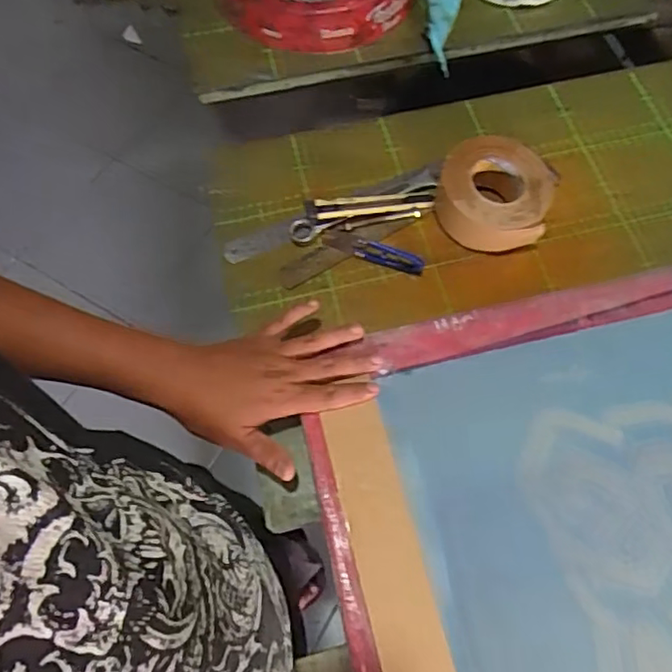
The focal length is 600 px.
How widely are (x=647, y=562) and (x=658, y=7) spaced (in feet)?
2.270

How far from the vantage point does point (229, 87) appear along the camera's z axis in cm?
66.9

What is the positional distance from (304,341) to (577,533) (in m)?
0.259

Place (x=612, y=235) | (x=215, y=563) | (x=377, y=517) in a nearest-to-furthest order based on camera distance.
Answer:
(x=215, y=563), (x=377, y=517), (x=612, y=235)

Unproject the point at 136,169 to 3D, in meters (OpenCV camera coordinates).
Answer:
(-0.596, -0.501, 1.801)

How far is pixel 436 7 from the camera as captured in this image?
68.7cm

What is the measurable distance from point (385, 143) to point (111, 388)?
0.374 metres

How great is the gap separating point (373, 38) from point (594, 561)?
588mm

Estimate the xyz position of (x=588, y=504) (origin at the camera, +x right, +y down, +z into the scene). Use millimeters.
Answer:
(195, 129, 463)

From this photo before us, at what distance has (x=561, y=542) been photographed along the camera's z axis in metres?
0.455

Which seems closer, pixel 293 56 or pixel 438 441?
pixel 438 441

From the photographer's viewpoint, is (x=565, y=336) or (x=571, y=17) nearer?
(x=565, y=336)

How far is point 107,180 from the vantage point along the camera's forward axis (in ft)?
6.065

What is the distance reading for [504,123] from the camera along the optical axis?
0.641m

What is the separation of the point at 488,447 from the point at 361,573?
0.137 metres

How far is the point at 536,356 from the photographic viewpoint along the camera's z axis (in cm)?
51.0

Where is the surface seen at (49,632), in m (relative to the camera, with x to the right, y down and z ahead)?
(-0.110, 0.113, 0.247)

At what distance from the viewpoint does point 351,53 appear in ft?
2.240

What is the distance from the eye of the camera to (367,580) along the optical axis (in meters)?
0.451

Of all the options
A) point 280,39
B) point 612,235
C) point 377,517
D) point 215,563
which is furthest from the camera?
point 280,39

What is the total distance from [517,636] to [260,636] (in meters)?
0.195

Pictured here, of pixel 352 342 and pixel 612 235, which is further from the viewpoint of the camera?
pixel 612 235

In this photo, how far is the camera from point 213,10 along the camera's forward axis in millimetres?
692
